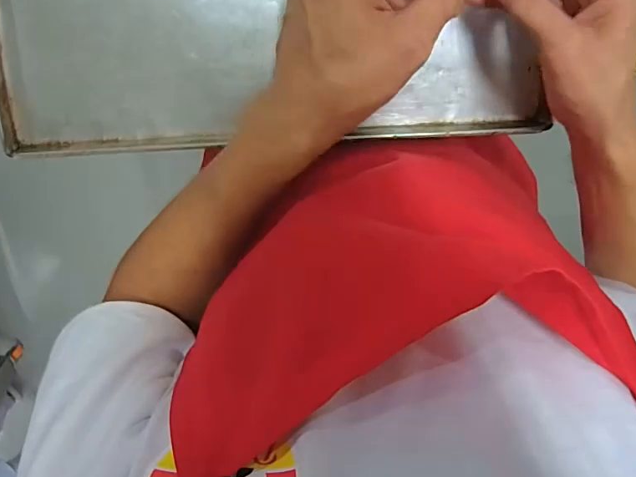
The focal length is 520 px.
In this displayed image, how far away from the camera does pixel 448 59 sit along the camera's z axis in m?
0.347

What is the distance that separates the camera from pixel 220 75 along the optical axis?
35.3 centimetres

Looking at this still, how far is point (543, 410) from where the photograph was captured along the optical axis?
200 mm

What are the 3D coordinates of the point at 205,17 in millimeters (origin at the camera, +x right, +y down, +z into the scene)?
(-82, -153, 334)

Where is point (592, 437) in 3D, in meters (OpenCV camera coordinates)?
(0.114, 0.090, 0.187)

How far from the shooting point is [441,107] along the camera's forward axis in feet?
1.197

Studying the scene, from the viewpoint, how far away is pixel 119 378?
0.259 metres

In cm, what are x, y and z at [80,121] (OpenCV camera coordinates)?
(-19.1, -8.7, 37.2)

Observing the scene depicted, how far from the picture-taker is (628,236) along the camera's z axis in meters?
0.311

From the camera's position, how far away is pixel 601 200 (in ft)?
1.019

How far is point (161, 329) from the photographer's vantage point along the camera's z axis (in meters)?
0.312

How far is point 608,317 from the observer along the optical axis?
0.263 metres
